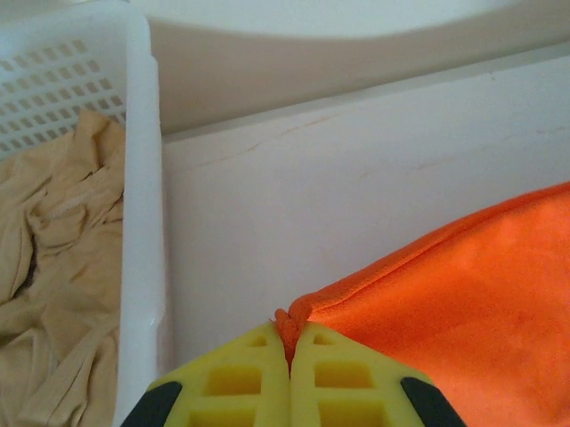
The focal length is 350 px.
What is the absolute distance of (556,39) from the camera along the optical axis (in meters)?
0.283

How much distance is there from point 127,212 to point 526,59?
0.311 meters

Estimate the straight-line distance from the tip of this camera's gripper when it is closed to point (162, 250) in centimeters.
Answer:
7.5

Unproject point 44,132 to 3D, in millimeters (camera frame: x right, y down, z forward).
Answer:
(-187, -62, 269)

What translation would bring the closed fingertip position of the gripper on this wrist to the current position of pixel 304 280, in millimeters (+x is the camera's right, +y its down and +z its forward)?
(11, 9, 136)

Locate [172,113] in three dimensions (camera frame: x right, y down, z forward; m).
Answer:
(-0.097, -0.085, 0.298)

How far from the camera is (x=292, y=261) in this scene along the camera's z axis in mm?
235

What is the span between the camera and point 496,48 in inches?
11.28

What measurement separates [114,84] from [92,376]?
0.186 meters

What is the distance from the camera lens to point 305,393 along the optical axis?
6.0 cm

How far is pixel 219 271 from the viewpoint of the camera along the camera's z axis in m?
0.241

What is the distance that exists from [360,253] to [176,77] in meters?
0.191

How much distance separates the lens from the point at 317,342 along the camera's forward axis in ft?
0.266

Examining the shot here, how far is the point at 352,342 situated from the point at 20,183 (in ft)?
0.927

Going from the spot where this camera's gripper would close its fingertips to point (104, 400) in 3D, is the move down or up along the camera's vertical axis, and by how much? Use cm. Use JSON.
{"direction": "down", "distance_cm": 5.4}

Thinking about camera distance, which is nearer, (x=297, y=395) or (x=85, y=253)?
(x=297, y=395)

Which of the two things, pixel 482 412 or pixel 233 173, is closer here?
pixel 482 412

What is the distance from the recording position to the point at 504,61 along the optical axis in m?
0.276

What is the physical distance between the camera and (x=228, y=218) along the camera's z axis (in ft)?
0.842

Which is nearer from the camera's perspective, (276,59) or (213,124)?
(276,59)

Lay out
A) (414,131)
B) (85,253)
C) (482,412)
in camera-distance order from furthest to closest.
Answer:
(414,131)
(85,253)
(482,412)

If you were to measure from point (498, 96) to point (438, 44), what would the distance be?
6.3cm

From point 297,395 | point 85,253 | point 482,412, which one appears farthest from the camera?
point 85,253

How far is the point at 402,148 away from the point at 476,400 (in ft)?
0.544

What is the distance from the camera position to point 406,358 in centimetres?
15.7

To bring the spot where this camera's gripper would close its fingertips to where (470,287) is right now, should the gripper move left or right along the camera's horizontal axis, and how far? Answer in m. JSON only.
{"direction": "right", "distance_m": 0.091}

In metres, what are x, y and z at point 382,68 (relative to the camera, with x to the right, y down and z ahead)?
(0.080, -0.120, 0.289)
